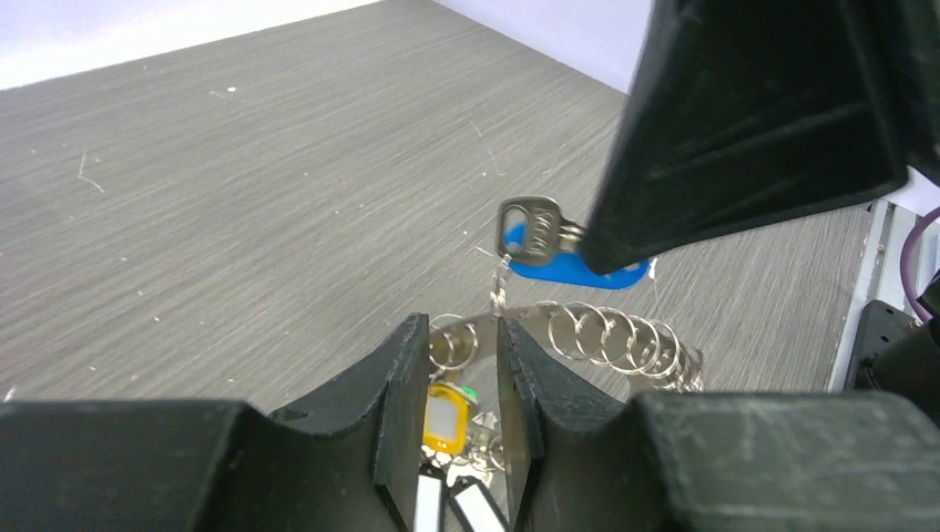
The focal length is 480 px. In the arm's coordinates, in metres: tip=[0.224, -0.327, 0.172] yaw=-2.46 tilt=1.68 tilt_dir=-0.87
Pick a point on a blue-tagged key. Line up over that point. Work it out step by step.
Blue-tagged key: pixel (540, 241)
Where the gripper would land: (422, 508)
Error right in the picture ≈ 0.022 m
Error up in the picture ≈ 0.023 m
Picture right, in the arm's axes = (cos(yaw), sin(yaw)) = (cos(-2.46), sin(-2.46)) = (-0.777, -0.630)
Picture up, in the arm's axes = (-sin(yaw), cos(yaw)) = (0.630, -0.777)
Move = error right × picture right + error up × picture up = 0.022 × (-0.777, -0.630) + 0.023 × (0.630, -0.777) = (-0.003, -0.032) m
Goal = tip + move = (0.224, -0.327) + (-0.003, -0.032) = (0.221, -0.359) m
Distance to move = √((-0.003)² + (-0.032)²) = 0.032 m
Lined up already (within 0.02 m)? 0.032 ≥ 0.02, so no
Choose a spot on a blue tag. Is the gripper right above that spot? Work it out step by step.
Blue tag: pixel (565, 270)
Where the gripper would land: (422, 508)
Error right in the picture ≈ 0.034 m
Error up in the picture ≈ 0.019 m
Picture right, in the arm's axes = (cos(yaw), sin(yaw)) = (cos(-2.46), sin(-2.46)) = (-0.777, -0.630)
Picture up, in the arm's axes = (-sin(yaw), cos(yaw)) = (0.630, -0.777)
Move = error right × picture right + error up × picture up = 0.034 × (-0.777, -0.630) + 0.019 × (0.630, -0.777) = (-0.014, -0.036) m
Goal = tip + move = (0.224, -0.327) + (-0.014, -0.036) = (0.210, -0.363) m
Distance to move = √((-0.014)² + (-0.036)²) = 0.039 m
Lined up (within 0.02 m)? 0.039 ≥ 0.02, so no
